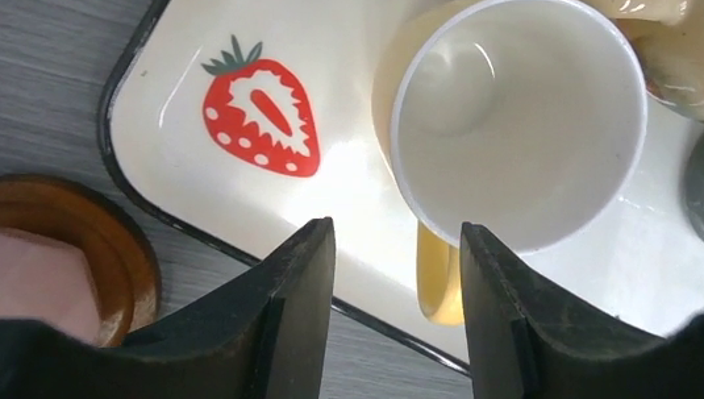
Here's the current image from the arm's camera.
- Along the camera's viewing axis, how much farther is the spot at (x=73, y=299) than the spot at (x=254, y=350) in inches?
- 6.2 in.
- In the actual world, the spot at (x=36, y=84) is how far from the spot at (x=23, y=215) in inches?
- 2.2 in.
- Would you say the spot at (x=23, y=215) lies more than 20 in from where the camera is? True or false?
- False.
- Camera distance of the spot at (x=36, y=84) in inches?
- 9.9 in.
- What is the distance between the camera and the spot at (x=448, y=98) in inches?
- 9.9 in.
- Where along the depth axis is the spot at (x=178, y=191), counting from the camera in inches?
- 10.3 in.
